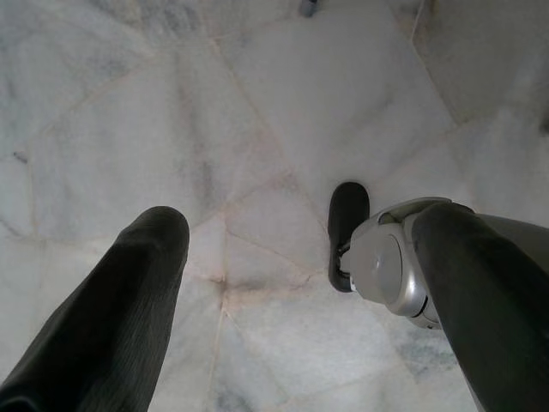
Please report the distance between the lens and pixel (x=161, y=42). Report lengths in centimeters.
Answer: ~57.8 centimeters
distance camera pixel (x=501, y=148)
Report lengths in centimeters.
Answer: ~56.6 centimeters
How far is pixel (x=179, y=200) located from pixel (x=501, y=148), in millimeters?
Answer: ~540 millimeters
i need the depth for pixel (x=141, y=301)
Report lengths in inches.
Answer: ~2.6 inches
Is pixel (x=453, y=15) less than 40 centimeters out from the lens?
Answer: No
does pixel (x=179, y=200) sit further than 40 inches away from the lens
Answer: No
